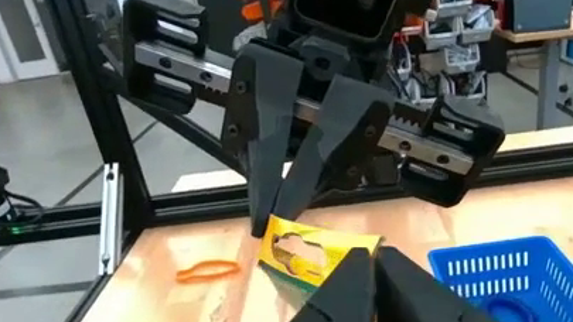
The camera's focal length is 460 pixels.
Operator: Judge whether the point at <265, 198> lies more than 0.08 m away from the camera. Answer yes or no.
Robot: Yes.
Operator: I need to know which of the point at <443, 84> and the point at <88, 148> is farther from the camera.
Robot: The point at <88, 148> sits farther back.
Operator: Give an estimate of the distance between the point at <443, 84> and the point at <36, 168>. Report lengths in m. A rough figure will do.
Robot: The distance is about 2.9 m.
Operator: Estimate the camera's range to the point at <433, 116>. Report lengths in m. A rough figure will do.
Robot: The point at <433, 116> sits about 0.2 m away.
Operator: What depth would a depth sensor at the camera report for the point at <36, 168> (m)? A rough figure will do.
Robot: I'd estimate 3.5 m.
Operator: Is the point at <429, 213> in excess of 0.7 m from the lens? Answer yes or no.
Robot: No.
Operator: Estimate the distance that separates the point at <265, 198> and the point at <88, 148>. Report lengths in m. A rough figure will do.
Robot: Estimated: 3.9 m.
Operator: How far are the point at <437, 85> and the point at <433, 116> from each other (m)? A rough figure will do.
Robot: Approximately 2.2 m.
